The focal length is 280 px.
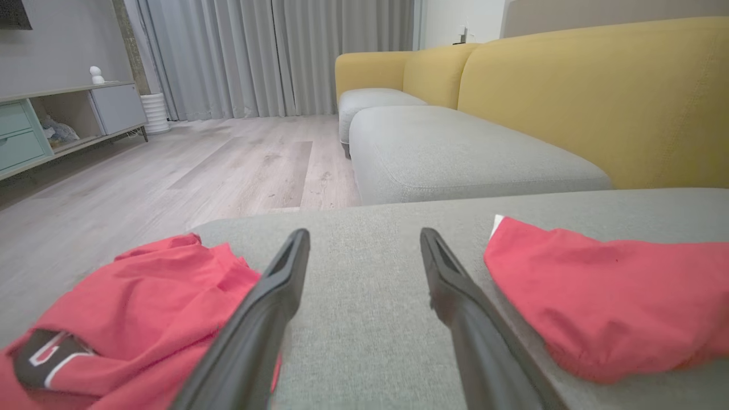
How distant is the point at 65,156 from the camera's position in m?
2.061

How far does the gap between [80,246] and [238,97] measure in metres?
2.838

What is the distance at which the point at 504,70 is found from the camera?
1.129 meters

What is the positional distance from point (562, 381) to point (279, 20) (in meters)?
3.811

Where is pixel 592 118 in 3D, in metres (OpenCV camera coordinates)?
(0.627, -0.271, 0.742)

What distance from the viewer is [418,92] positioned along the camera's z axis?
2.177 metres

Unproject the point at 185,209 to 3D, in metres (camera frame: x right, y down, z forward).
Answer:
(-0.816, -0.035, 1.256)

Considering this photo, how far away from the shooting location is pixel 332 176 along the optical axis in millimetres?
1590

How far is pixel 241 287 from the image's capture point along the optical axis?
0.252m

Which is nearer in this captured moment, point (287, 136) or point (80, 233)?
point (80, 233)

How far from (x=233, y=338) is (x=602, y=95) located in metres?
0.987

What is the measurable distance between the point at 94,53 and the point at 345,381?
133.80 inches

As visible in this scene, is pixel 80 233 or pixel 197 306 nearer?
pixel 197 306

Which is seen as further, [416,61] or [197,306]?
[416,61]

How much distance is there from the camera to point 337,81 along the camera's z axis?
9.315ft

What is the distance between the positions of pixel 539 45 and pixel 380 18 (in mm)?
2796

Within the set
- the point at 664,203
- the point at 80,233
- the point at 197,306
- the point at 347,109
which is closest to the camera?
the point at 197,306

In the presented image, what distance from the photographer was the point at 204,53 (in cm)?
306.9

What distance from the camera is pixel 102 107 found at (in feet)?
6.230

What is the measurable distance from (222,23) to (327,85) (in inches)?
50.60

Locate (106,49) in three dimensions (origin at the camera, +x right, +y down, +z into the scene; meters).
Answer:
(-2.303, -1.496, 2.346)

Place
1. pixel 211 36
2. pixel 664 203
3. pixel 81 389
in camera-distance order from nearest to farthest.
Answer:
1. pixel 81 389
2. pixel 664 203
3. pixel 211 36

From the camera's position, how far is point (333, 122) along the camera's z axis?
2978 mm
